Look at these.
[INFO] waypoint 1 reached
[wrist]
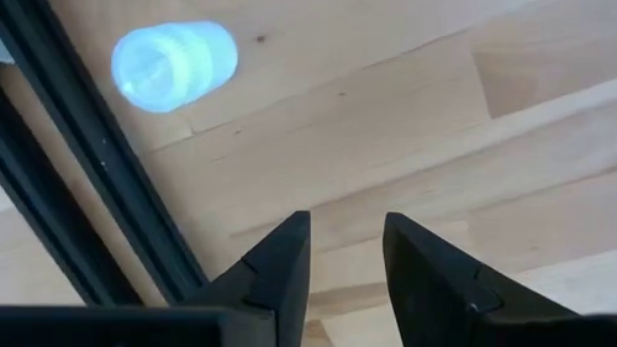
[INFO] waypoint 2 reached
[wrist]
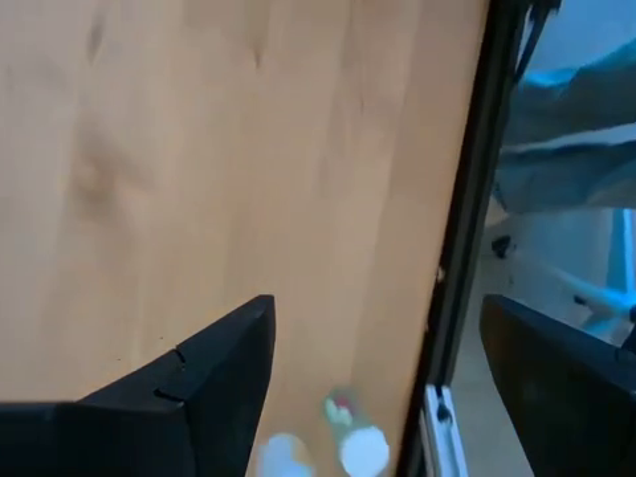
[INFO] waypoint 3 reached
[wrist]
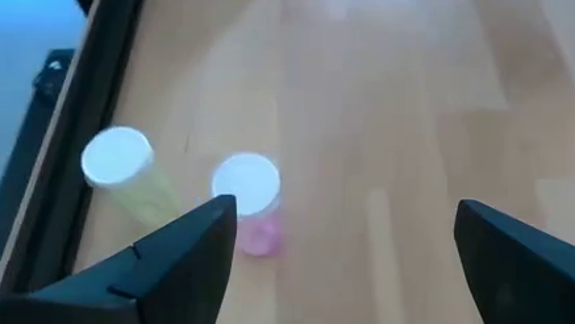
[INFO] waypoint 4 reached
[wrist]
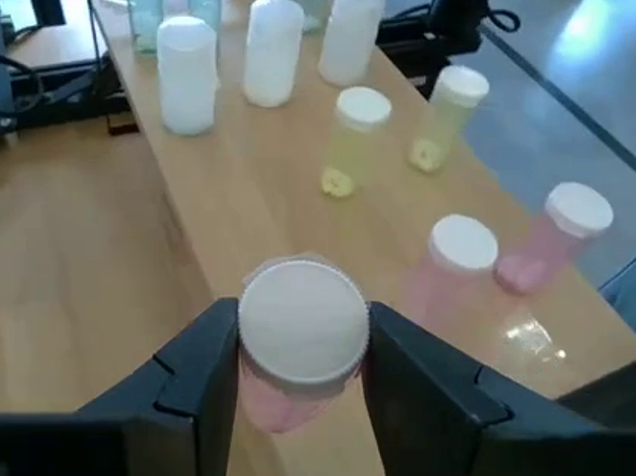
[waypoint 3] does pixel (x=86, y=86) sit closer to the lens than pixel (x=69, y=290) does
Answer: no
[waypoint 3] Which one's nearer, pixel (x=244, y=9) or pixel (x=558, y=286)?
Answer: pixel (x=558, y=286)
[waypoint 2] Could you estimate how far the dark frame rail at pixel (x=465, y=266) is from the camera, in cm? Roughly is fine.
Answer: approximately 30 cm
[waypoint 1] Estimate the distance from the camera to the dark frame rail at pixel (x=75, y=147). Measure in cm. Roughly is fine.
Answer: approximately 22 cm
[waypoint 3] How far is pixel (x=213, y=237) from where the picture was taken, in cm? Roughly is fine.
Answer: approximately 9 cm
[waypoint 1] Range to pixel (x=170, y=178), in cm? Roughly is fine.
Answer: approximately 24 cm
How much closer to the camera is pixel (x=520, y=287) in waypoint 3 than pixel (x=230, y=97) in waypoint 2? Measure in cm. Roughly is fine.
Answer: 19 cm
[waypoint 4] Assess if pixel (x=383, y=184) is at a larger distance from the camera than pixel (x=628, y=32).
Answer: no
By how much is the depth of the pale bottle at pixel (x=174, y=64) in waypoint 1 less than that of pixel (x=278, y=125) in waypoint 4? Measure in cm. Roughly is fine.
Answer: 17 cm
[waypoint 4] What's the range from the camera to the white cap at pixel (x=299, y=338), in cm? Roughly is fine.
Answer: approximately 9 cm
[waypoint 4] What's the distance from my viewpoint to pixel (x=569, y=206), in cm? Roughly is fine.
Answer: approximately 23 cm
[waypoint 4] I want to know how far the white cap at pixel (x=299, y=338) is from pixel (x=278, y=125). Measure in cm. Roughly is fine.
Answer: approximately 24 cm
